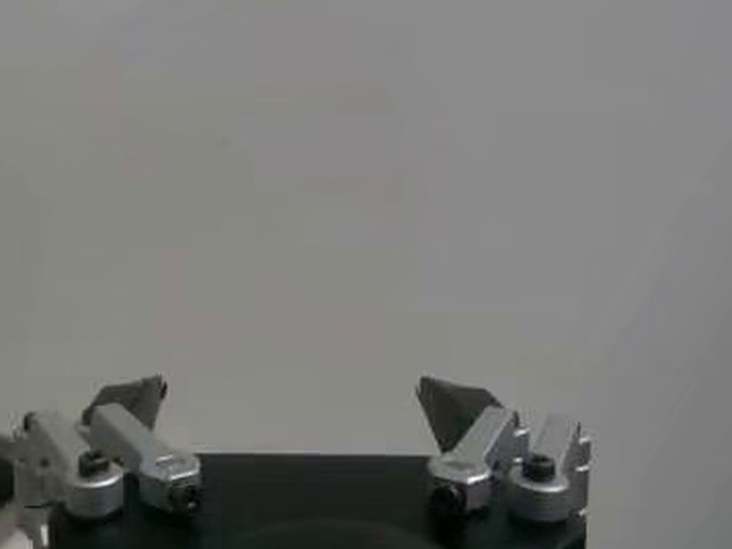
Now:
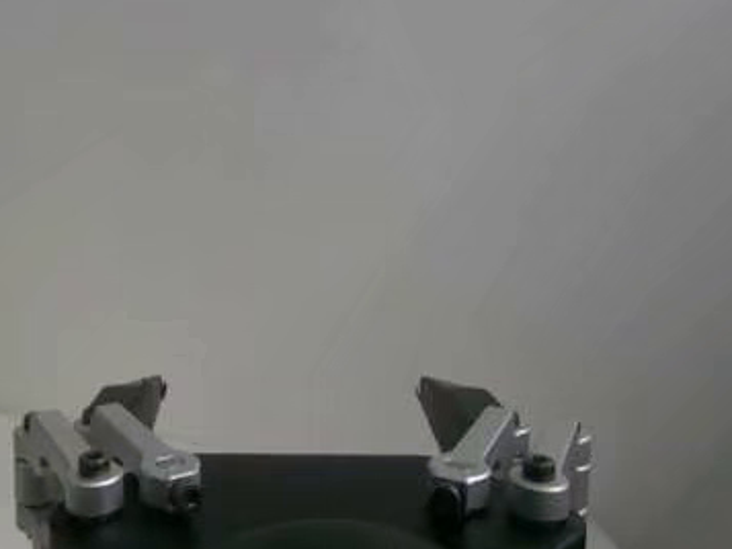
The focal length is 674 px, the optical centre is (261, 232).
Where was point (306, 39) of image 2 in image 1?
[406, 255]
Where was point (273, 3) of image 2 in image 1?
[367, 221]
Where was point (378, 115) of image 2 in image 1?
[495, 329]
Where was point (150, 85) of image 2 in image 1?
[249, 315]
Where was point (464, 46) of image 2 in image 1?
[584, 245]
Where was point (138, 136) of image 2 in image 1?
[241, 369]
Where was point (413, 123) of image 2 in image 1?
[537, 336]
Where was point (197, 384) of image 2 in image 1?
out of view
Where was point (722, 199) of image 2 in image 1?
out of view
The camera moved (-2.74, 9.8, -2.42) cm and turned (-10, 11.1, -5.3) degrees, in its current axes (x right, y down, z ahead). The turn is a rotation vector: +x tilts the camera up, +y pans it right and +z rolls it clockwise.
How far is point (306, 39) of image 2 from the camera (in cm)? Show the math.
Same point in image 1: (406, 255)
Lens distortion: small
Corrected for the turn = (406, 255) rotated by (10, -11.1, 5.3) degrees = (276, 145)
Parallax in y = 145 − 39 = 106 px
Pixels from centre = 145 − 232 = -87 px
Depth = (focal length × move down − pixels from centre × move ahead) / parallax = (674 × 9.8 − (-87) × (-2.42)) / 106 = (6605.2 − 210.54) / 106 = 6394.66 / 106 = 60.3 cm
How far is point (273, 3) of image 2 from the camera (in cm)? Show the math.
Same point in image 1: (367, 221)
Lens distortion: small
Corrected for the turn = (367, 221) rotated by (10, -11.1, 5.3) degrees = (242, 106)
Parallax in y = 106 − 3 = 103 px
Pixels from centre = 106 − 232 = -126 px
Depth = (focal length × move down − pixels from centre × move ahead) / parallax = (674 × 9.8 − (-126) × (-2.42)) / 103 = (6605.2 − 304.92) / 103 = 6300.28 / 103 = 61.2 cm
